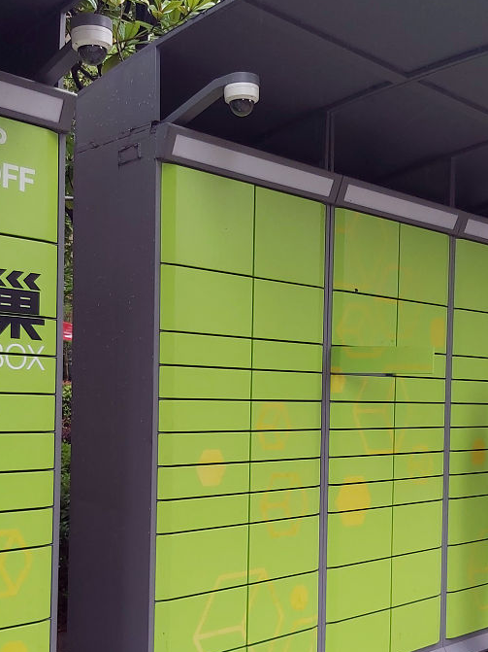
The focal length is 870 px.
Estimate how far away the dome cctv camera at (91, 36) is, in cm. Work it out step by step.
Opposite edges: (91, 12), (91, 65)
Physical size ≈ 14.5 cm
Size in pixels = 65 - 12 = 53 px
Depth = focal length · physical size / size in pixels = 870 · 14.5 / 53 = 238.0 cm
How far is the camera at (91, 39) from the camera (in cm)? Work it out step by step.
Opposite edges: (91, 12), (91, 65)
Physical size ≈ 14.5 cm
Size in pixels = 65 - 12 = 53 px
Depth = focal length · physical size / size in pixels = 870 · 14.5 / 53 = 238.0 cm
